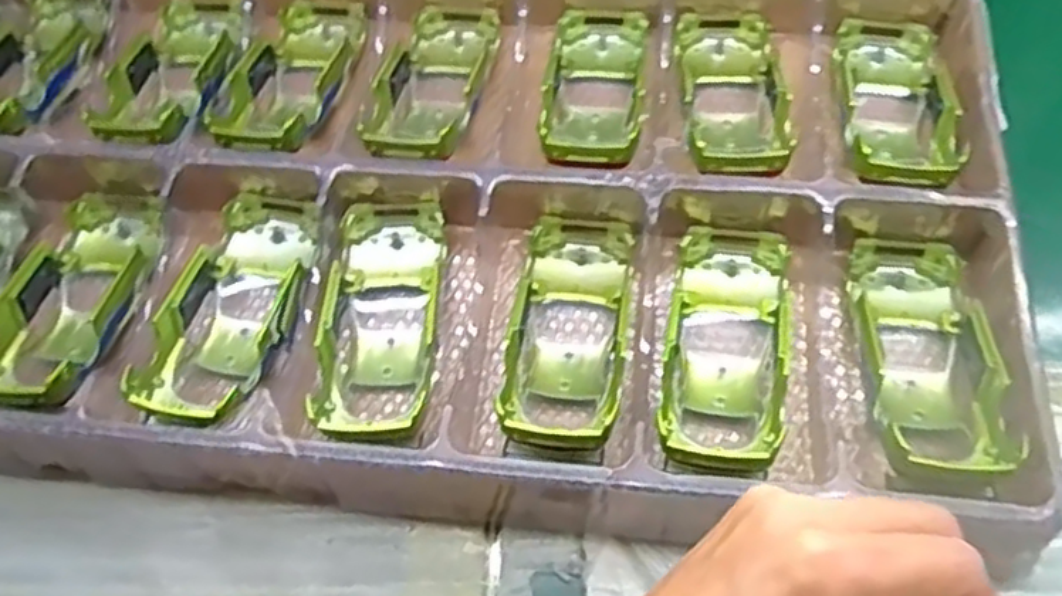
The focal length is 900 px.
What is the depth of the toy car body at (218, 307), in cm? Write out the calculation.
Opposite edges: (300, 201), (163, 419)
Actual span ≈ 12.5 cm
Span in the image = √((300 − 163)² + (419 − 201)²) = 257 px
Depth = focal length × actual span / span in the image = 900 × 12.5 / 257 = 43.8 cm
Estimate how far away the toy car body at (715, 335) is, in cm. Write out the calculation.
Opposite edges: (737, 229), (714, 471)
Actual span ≈ 11.1 cm
Span in the image = √((737 − 714)² + (471 − 229)²) = 243 px
Depth = focal length × actual span / span in the image = 900 × 11.1 / 243 = 41.1 cm
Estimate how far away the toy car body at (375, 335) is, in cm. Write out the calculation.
Opposite edges: (396, 204), (360, 438)
Actual span ≈ 11.3 cm
Span in the image = √((396 − 360)² + (438 − 204)²) = 237 px
Depth = focal length × actual span / span in the image = 900 × 11.3 / 237 = 42.9 cm
